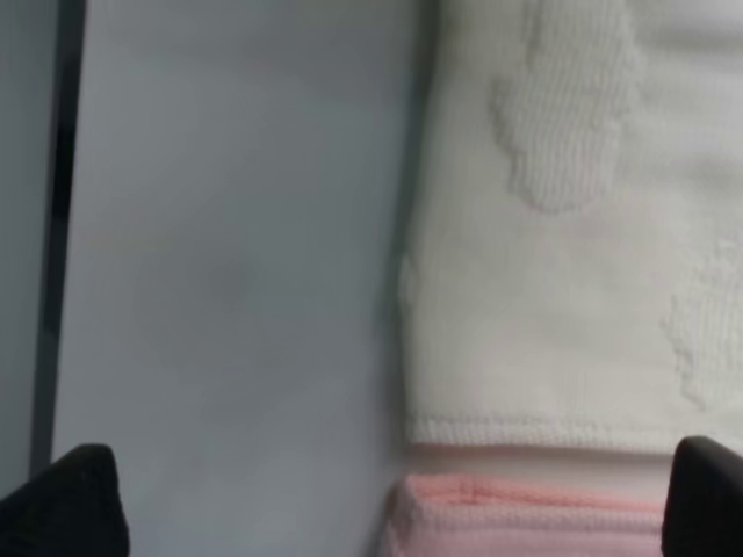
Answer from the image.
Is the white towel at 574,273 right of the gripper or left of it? right
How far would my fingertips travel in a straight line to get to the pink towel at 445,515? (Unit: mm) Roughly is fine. roughly 46 mm
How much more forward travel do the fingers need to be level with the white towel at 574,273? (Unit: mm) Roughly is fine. roughly 49 mm
